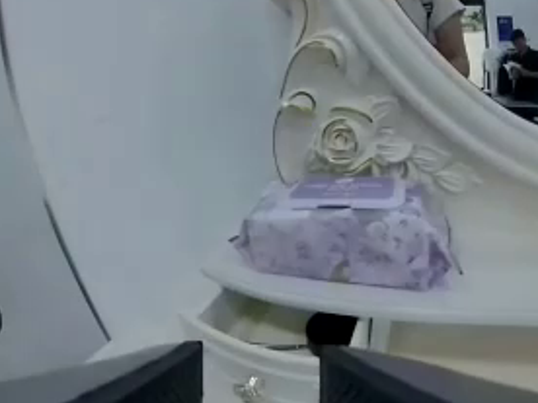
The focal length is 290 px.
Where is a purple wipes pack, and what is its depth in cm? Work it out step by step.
Position in the image: (345, 232)
Endpoints: (247, 216), (446, 239)
Size in the image = sqrt((446 - 247)^2 + (239 - 216)^2) = 200 px
True size: about 15.0 cm
Depth = focal length * true size / size in the image = 290 * 15.0 / 200 = 21.8 cm
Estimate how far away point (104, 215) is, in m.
0.652
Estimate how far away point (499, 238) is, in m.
0.245
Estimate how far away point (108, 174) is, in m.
0.581
